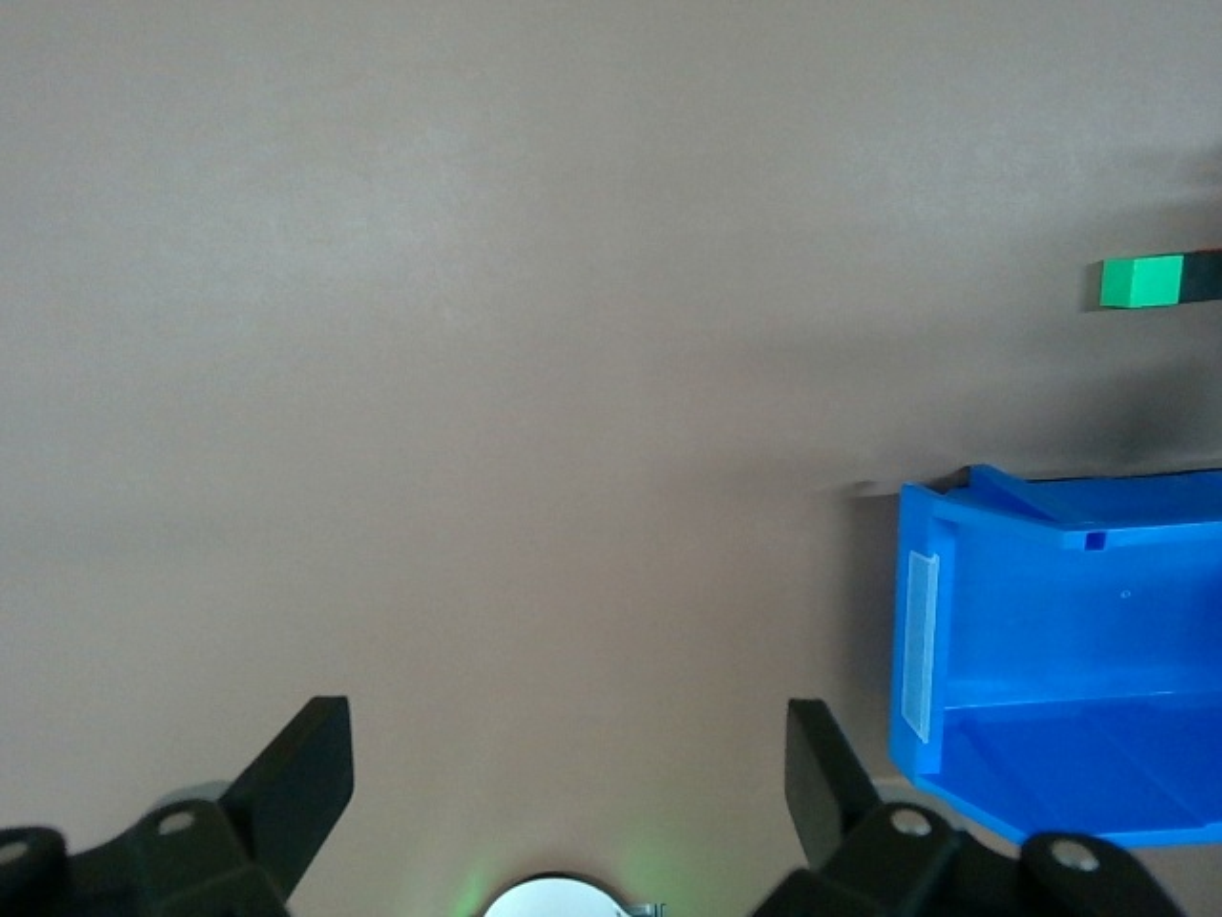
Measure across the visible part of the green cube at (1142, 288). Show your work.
Actual size ≈ 3.4 cm
Endpoints: (1139, 259), (1144, 307)
Size in pixels = sqrt((1144 - 1139)^2 + (307 - 259)^2) = 48 px
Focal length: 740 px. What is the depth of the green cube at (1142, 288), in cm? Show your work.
Depth = focal length * actual size / size in pixels = 740 * 3.4 / 48 = 52.4 cm
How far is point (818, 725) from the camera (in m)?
0.135
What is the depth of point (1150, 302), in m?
0.537
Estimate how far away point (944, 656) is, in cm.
55.6
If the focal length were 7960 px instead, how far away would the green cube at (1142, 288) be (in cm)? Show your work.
Depth = focal length * actual size / size in pixels = 7960 * 3.4 / 48 = 563.8 cm
